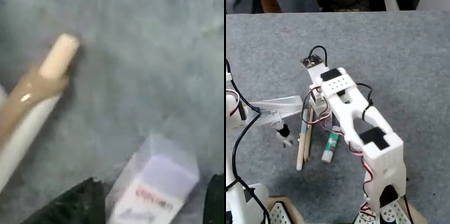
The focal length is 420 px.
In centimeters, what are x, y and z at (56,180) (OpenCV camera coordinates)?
(-1.7, 2.1, 13.1)

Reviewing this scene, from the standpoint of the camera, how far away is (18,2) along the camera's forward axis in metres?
0.114

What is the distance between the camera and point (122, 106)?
12.1cm

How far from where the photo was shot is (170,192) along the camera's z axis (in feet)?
0.367

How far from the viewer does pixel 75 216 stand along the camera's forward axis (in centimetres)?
10.9

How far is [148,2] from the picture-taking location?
110mm

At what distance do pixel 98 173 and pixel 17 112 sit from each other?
3.1 cm

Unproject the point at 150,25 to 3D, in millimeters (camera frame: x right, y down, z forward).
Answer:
(10, -23, 112)

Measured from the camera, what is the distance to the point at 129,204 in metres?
0.114

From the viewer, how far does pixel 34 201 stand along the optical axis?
13.4 centimetres

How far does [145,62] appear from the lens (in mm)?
115

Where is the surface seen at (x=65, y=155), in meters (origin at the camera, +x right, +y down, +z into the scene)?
(-0.014, 0.013, 0.128)

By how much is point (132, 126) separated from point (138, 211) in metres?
0.024

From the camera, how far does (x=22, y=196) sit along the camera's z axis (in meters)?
0.134

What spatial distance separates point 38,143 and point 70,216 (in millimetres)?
26

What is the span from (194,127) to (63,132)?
38 millimetres

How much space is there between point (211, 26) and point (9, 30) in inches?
2.11
